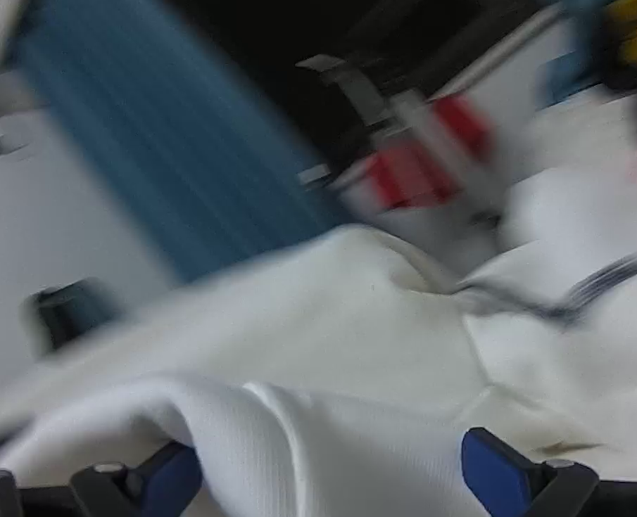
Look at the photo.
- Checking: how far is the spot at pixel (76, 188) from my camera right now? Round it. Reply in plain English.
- Estimated at 7 feet.
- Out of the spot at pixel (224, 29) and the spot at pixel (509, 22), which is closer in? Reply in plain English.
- That would be the spot at pixel (509, 22).
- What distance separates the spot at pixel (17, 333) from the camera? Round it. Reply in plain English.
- Looks like 6 feet.
